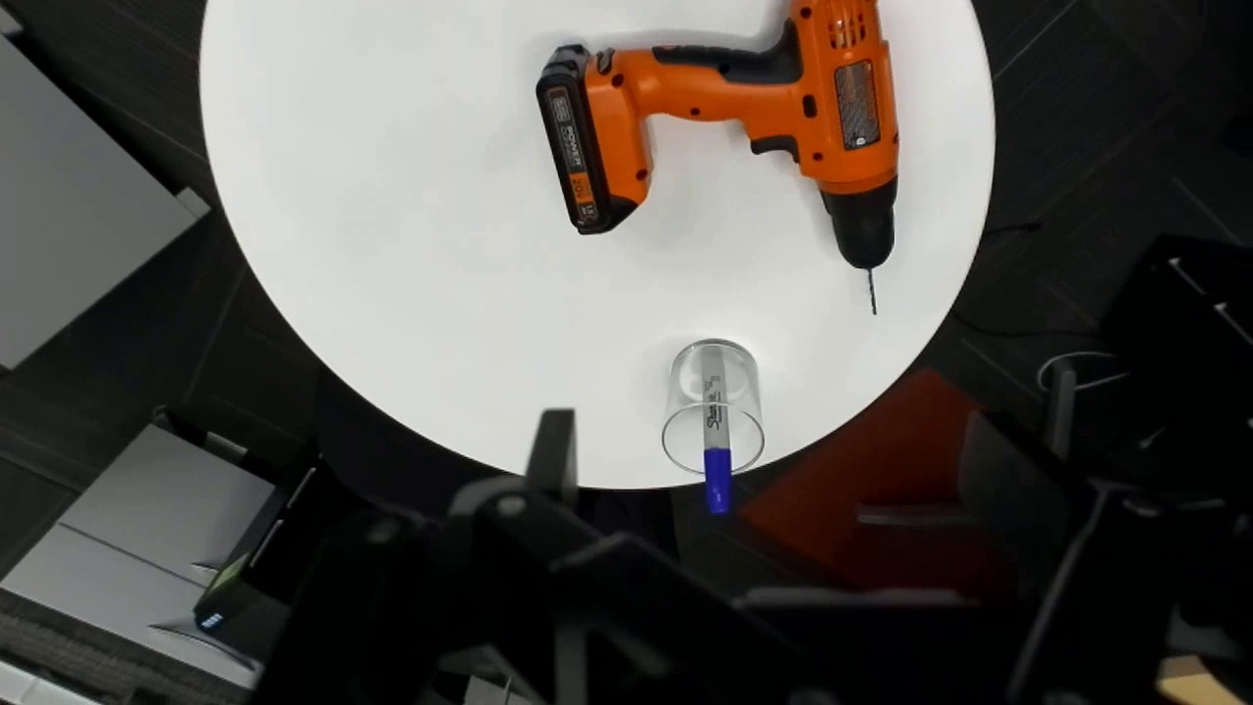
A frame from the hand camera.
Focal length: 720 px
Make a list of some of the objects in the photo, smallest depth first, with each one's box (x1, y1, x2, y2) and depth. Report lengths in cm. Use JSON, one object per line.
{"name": "orange cordless drill", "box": [537, 0, 899, 272], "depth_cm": 44.8}
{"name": "blue marker", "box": [701, 346, 732, 514], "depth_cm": 57.9}
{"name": "clear glass cup", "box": [662, 339, 766, 474], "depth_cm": 59.3}
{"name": "gray cabinet", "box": [0, 36, 197, 368], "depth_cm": 114.0}
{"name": "gray cabinet", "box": [2, 525, 257, 687], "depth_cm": 137.8}
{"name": "gray cabinet", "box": [60, 426, 273, 587], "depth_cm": 156.4}

